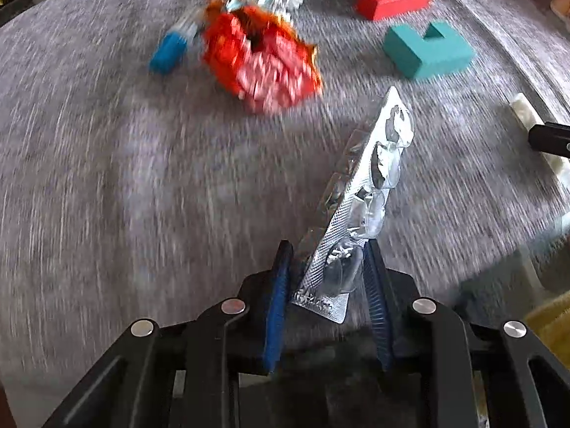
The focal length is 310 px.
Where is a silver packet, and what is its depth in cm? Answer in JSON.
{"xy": [349, 214], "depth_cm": 12.3}
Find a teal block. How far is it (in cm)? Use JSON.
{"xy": [434, 53], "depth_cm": 18.5}
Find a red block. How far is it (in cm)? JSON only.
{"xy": [382, 2], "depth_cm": 21.1}
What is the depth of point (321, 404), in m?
0.099
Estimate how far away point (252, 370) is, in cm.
6.1
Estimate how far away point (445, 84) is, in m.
0.199
